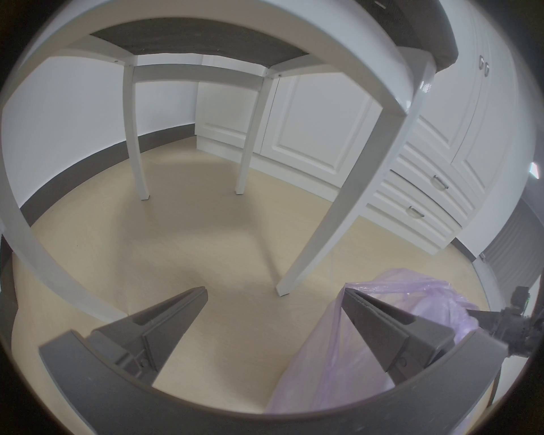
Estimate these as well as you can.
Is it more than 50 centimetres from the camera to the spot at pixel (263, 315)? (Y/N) N
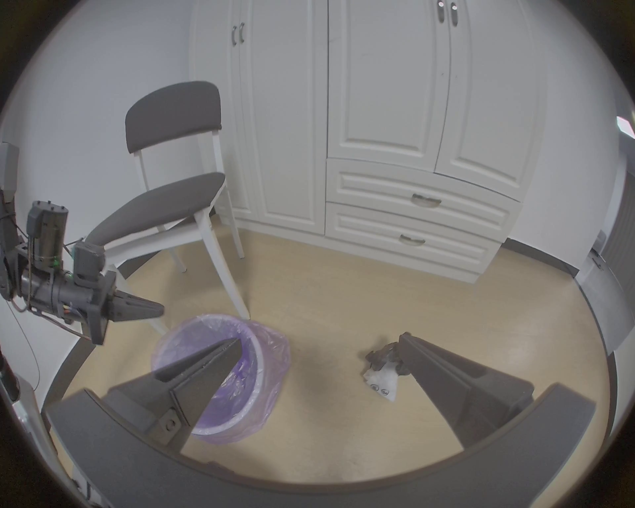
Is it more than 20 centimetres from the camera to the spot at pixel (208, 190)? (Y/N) Y
